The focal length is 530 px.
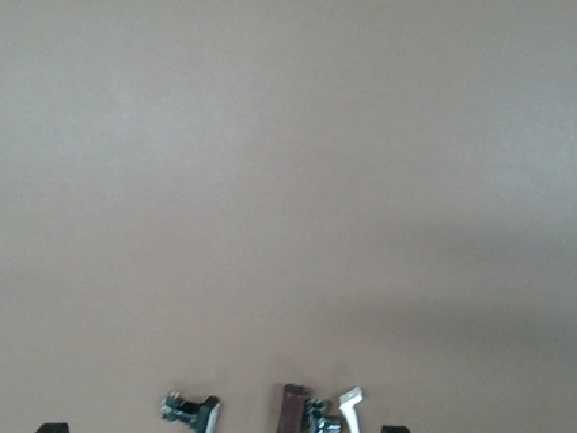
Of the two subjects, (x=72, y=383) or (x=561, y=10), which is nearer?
(x=561, y=10)

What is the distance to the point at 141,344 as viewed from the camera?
610 millimetres

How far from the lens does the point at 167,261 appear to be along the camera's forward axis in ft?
1.977

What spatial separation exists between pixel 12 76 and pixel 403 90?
43.6cm

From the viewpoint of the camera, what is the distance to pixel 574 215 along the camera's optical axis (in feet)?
1.942

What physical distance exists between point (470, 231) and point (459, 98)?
14.4 cm

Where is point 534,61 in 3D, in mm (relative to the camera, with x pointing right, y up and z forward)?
(258, 162, 581)

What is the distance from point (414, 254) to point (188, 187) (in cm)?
26.6

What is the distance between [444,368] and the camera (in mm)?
606

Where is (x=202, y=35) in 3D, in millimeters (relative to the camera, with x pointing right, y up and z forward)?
(-94, 196, 583)

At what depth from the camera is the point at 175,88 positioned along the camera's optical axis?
587 millimetres

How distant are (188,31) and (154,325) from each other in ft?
1.095

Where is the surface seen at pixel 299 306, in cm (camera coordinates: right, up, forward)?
(1.2, -10.4, 60.4)

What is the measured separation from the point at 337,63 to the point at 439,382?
14.88 inches

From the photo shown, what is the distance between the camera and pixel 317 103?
1.924ft

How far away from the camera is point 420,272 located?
0.599 m

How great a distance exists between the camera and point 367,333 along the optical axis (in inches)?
23.82

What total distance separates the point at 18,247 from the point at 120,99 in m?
0.213

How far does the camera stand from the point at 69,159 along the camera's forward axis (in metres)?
0.595
